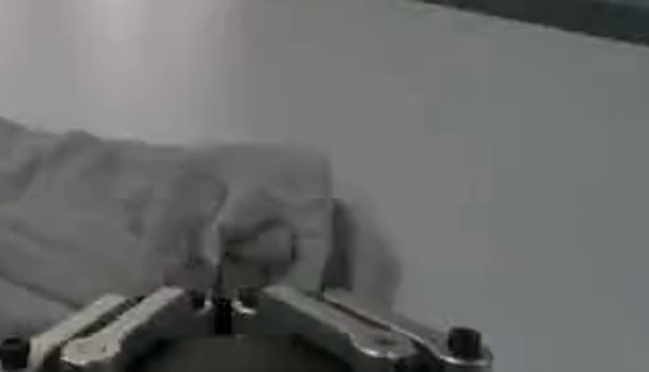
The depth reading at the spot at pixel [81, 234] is 249 millimeters.
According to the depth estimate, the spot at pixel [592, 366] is 258 millimeters from the camera.
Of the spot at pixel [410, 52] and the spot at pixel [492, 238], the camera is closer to the spot at pixel [492, 238].
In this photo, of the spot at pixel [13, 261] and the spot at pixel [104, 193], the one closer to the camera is the spot at pixel [13, 261].
